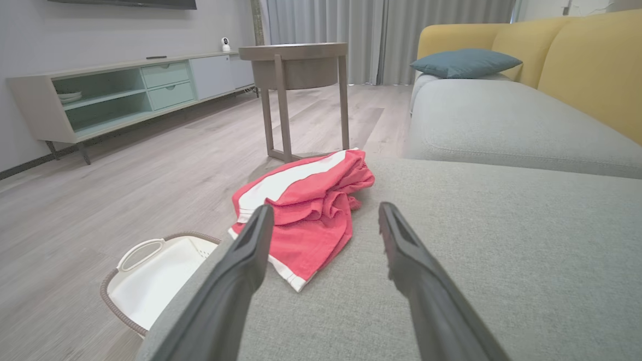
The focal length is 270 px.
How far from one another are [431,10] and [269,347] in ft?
12.838

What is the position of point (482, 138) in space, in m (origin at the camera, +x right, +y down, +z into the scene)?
(0.405, -0.105, 0.661)

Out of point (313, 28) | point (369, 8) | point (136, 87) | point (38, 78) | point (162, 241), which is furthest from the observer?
point (313, 28)

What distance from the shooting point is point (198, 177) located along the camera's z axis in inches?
53.34

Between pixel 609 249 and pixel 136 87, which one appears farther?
pixel 136 87

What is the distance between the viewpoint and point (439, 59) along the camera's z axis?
1681 mm

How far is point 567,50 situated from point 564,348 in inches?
58.04

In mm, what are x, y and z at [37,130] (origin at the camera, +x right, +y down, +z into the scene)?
(-1649, -294, 1497)

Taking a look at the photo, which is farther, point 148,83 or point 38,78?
point 148,83

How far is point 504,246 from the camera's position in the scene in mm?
280

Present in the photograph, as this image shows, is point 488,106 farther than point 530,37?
No

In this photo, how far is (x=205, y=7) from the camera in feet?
8.710

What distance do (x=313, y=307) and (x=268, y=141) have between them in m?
1.321

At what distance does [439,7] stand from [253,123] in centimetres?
268.5

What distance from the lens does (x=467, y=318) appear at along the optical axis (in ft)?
0.194

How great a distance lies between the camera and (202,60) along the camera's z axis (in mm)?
2287

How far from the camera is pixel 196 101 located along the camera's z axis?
2.293 metres

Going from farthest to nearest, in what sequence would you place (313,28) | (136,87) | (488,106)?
(313,28), (136,87), (488,106)

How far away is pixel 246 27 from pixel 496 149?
11.479 ft

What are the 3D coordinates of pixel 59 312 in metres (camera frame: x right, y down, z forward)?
(-0.702, 0.354, 0.676)

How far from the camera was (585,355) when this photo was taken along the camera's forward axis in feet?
0.598

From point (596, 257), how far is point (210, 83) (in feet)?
8.786

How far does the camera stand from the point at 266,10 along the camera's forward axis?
372.3cm
